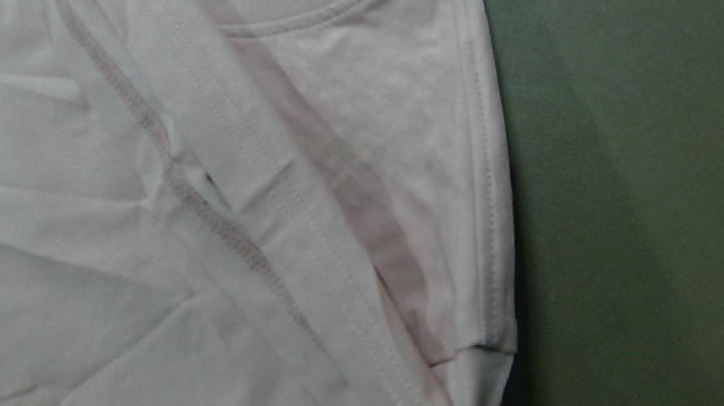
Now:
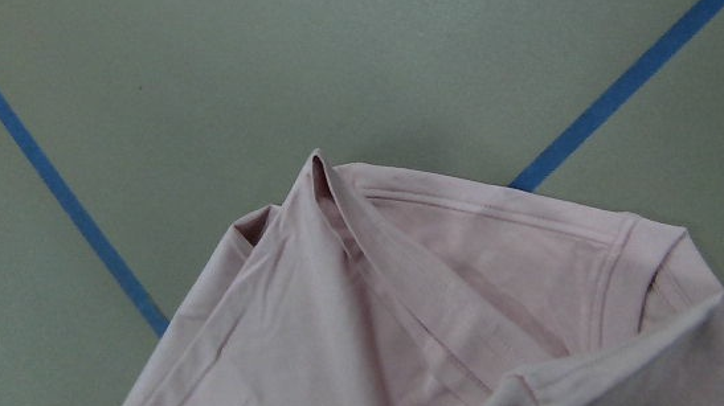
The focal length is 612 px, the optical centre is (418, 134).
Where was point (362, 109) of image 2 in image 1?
out of view
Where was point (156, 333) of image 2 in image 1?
out of view
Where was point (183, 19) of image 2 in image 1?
out of view
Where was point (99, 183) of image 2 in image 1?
out of view
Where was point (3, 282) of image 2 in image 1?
out of view
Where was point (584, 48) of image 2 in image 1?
out of view
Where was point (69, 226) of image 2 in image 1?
out of view
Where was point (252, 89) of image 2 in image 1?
out of view
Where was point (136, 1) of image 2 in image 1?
out of view
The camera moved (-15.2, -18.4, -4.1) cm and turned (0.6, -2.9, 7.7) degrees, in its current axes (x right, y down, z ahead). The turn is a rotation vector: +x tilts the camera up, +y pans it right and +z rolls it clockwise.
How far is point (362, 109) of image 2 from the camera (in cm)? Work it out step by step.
In image 1: out of view, so can't triangulate
Depth by eye: about 31.3 cm
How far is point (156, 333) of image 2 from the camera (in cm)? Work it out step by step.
In image 1: out of view, so can't triangulate
Depth by eye: about 32.3 cm
